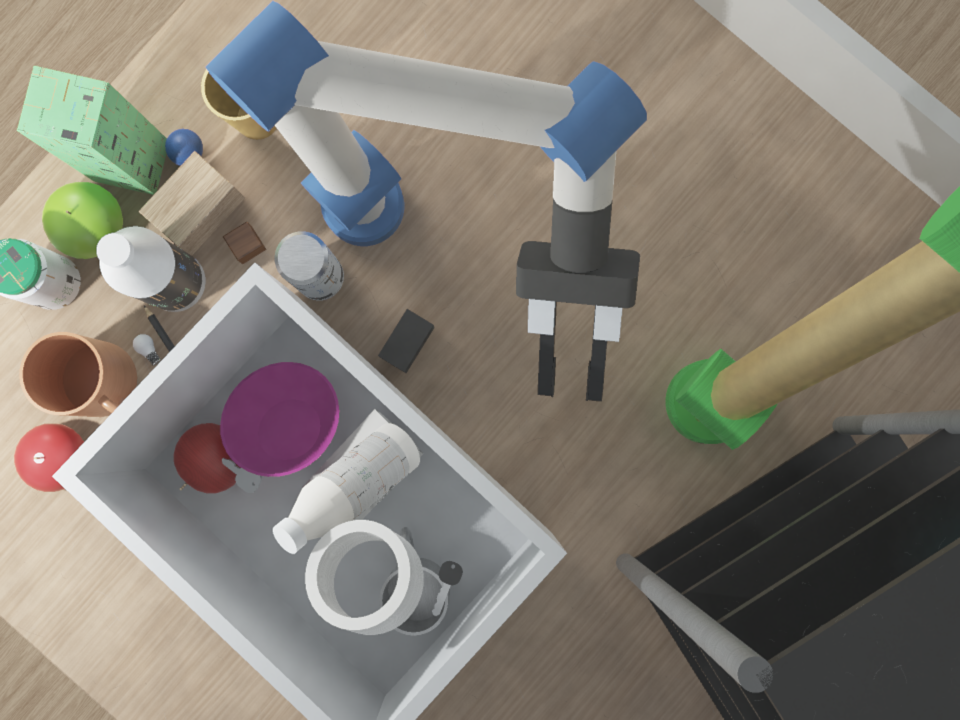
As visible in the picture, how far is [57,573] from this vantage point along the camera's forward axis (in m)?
1.236

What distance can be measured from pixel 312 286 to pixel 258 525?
27.5 centimetres

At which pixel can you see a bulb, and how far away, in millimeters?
(146, 348), 1234 millimeters

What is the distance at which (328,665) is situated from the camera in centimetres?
115.1

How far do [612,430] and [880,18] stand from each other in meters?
1.216

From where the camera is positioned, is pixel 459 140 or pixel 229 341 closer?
pixel 229 341

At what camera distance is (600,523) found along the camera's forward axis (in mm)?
1240

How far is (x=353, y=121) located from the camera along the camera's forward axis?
1.269 metres

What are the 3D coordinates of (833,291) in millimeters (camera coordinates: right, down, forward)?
(384, -74, 1256)

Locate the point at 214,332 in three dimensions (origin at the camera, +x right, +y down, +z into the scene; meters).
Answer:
(-0.240, -0.025, 1.046)

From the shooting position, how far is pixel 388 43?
1.275 metres

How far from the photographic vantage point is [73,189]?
119.7cm

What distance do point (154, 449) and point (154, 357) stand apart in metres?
0.102

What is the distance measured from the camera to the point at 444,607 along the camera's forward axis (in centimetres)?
115.3

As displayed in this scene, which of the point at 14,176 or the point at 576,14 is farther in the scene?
the point at 14,176

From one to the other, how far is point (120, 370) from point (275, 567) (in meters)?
0.263

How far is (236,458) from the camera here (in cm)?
115.5

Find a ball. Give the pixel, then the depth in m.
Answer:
[183, 145], 1.228 m

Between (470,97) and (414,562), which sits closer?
(470,97)
